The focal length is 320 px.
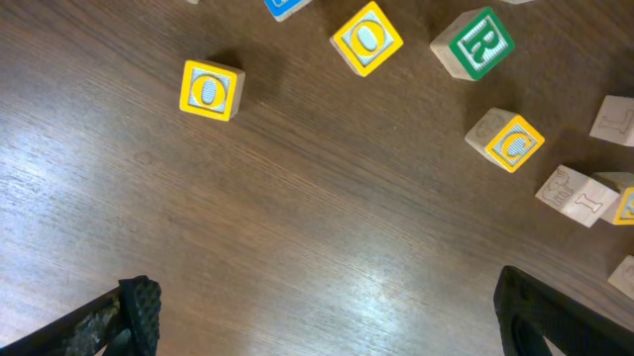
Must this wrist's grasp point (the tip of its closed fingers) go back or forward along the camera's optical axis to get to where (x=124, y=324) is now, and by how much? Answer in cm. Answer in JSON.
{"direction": "back", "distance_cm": 1.9}

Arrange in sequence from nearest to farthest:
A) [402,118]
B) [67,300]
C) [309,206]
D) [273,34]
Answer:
[273,34] → [402,118] → [309,206] → [67,300]

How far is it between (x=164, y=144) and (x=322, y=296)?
18.2 cm

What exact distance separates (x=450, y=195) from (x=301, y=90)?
0.467ft

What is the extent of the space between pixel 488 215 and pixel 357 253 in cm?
11.3

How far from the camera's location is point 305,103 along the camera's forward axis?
0.740 feet

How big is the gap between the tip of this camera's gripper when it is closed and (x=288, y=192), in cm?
15.7

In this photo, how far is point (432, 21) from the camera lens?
0.209 meters

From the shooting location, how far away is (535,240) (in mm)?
275

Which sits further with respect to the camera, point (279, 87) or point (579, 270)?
point (579, 270)

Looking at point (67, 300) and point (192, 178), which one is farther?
point (67, 300)

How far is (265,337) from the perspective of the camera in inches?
11.95

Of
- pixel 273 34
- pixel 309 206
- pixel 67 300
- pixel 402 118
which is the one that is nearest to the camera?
pixel 273 34

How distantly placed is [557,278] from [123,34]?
399 mm

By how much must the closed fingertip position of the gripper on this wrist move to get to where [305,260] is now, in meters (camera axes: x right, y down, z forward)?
(-0.009, 0.036, 0.178)

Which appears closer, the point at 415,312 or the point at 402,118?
the point at 402,118

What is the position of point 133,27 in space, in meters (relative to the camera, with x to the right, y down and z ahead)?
(-0.118, -0.097, 0.204)

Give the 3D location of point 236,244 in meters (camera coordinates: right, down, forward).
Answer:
(-0.067, 0.054, 0.265)

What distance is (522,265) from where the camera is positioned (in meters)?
0.284

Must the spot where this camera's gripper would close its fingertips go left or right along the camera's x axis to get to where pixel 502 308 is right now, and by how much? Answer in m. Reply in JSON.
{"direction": "right", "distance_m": 0.049}

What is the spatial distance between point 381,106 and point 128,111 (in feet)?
0.582

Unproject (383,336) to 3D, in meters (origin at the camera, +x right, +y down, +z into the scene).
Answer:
(0.064, 0.153, 0.309)

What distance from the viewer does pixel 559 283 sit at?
29.3 centimetres

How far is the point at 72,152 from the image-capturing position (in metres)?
0.232

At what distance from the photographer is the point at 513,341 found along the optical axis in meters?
0.080

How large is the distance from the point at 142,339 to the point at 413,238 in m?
0.226

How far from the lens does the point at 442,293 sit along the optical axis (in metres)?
0.292
